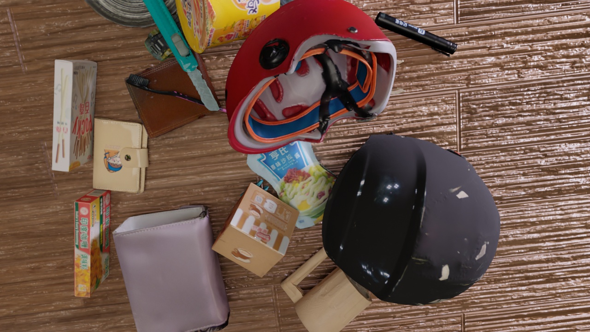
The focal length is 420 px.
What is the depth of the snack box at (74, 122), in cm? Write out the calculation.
Endpoints: (74, 60), (72, 170)
Actual span: about 16.2 cm
Span in the image = sqrt((74 - 72)^2 + (170 - 60)^2) = 110 px
Distance from the camera = focal length * actual span / span in the image = 420 * 16.2 / 110 = 61.9 cm
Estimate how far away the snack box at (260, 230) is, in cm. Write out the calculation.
Endpoints: (276, 197), (237, 264)
Actual span: about 12.0 cm
Span in the image = sqrt((276 - 237)^2 + (264 - 197)^2) = 78 px
Distance from the camera = focal length * actual span / span in the image = 420 * 12.0 / 78 = 64.6 cm
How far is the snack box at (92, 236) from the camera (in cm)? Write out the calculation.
Endpoints: (90, 191), (90, 296)
Actual span: about 16.7 cm
Span in the image = 296 - 191 = 105 px
Distance from the camera = focal length * actual span / span in the image = 420 * 16.7 / 105 = 66.8 cm
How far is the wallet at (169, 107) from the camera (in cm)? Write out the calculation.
Endpoints: (136, 109), (210, 77)
Actual span: about 12.3 cm
Span in the image = sqrt((210 - 136)^2 + (109 - 77)^2) = 81 px
Distance from the camera = focal length * actual span / span in the image = 420 * 12.3 / 81 = 63.8 cm
